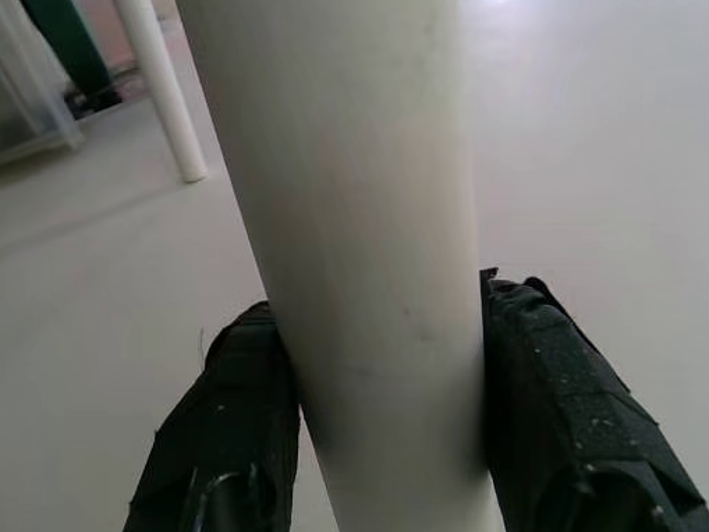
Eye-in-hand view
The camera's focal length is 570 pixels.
From the camera, how far is the spot at x=336, y=226?
a: 33 millimetres
b: 62 millimetres
b
From the camera, how far is the spot at x=472, y=325?
a: 138 millimetres
b: 21 millimetres
c: 74 millimetres
d: 39 millimetres
c
From the camera, how far is the spot at x=244, y=159?
a: 63 millimetres
b: 39 millimetres
a
From the camera, how far is the spot at x=364, y=365?
a: 331 millimetres
b: 71 millimetres
c: 33 millimetres
d: 154 millimetres
b
From the camera, how far is the spot at x=575, y=392?
a: 33 millimetres
b: 65 millimetres
c: 17 millimetres
d: 128 millimetres
b
